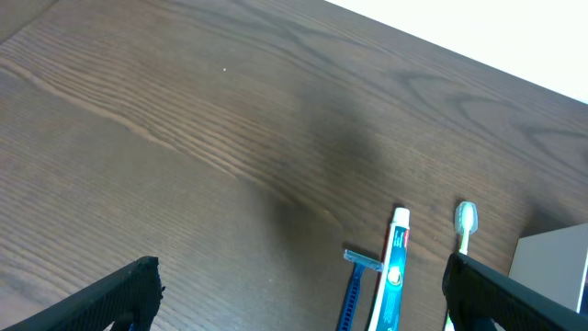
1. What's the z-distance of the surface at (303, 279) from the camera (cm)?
31.8 centimeters
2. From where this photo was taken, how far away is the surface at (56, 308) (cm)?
6.1 centimeters
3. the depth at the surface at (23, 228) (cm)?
30.9 centimeters
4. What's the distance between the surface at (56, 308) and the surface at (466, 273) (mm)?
100 millimeters
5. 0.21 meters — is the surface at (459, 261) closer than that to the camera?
yes
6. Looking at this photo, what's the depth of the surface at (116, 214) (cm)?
32.5 centimeters
